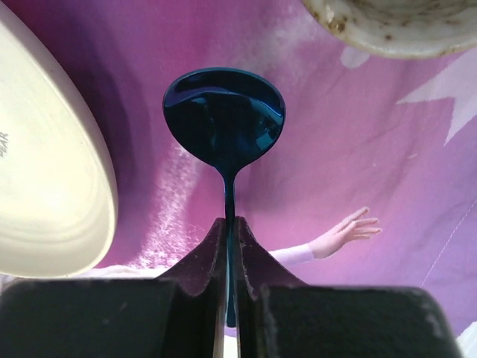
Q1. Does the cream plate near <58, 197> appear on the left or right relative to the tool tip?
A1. Easy: left.

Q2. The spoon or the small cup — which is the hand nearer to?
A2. Should be the spoon.

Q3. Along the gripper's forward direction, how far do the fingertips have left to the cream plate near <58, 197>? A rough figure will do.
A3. Something like 24 millimetres.

